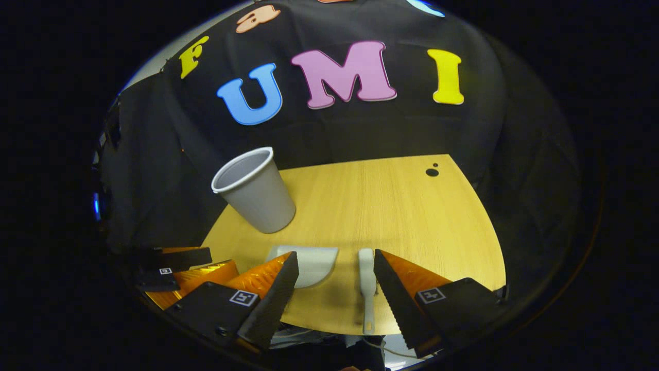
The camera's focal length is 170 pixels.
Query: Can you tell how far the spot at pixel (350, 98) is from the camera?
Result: 33.7 cm.
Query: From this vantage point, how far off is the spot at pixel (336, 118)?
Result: 38.7 cm.
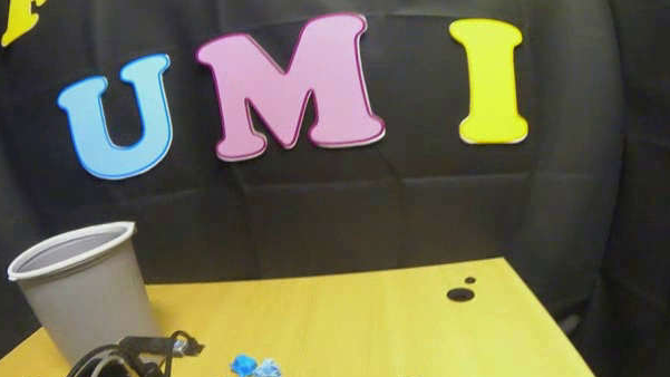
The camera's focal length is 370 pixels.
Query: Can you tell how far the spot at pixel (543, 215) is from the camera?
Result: 71.4 cm.
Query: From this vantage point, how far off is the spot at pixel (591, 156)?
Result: 66.8 cm.
